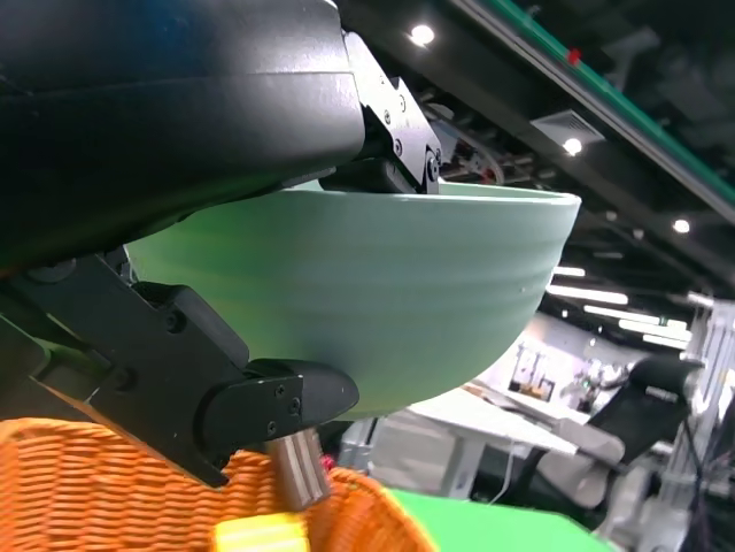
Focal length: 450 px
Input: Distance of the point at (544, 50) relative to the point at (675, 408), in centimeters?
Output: Approximately 182.9 centimeters.
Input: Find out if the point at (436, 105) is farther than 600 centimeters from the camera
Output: No.
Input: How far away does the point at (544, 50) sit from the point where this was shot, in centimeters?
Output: I'd say 235.3 centimeters.
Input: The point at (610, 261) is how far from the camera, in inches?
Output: The depth is 193.4 inches.
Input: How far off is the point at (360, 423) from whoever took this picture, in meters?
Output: Its depth is about 0.930 meters.
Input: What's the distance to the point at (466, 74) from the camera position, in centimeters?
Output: 305.3 centimeters, roughly.
